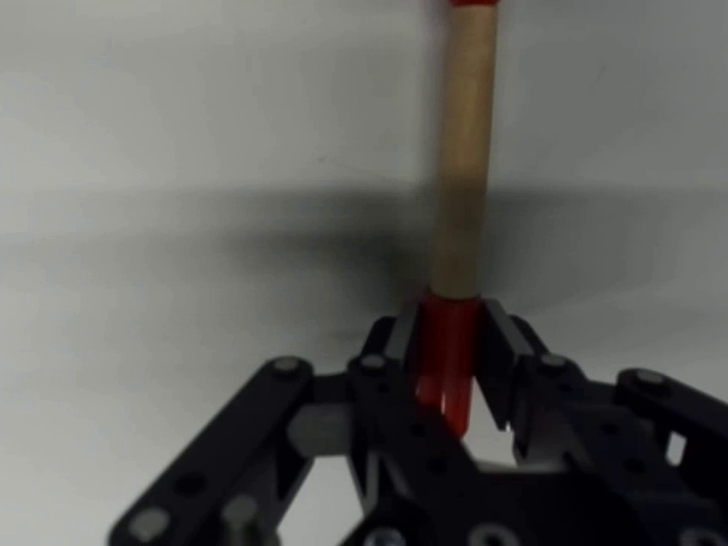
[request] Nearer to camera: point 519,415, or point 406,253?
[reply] point 519,415
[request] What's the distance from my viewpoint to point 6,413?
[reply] roughly 16 cm
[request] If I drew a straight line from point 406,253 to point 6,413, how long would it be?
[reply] roughly 13 cm
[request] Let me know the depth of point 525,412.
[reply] roughly 13 cm
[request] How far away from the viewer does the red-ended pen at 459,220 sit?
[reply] roughly 15 cm
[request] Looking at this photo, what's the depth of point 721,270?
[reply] roughly 20 cm
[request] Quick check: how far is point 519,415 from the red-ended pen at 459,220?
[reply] roughly 5 cm
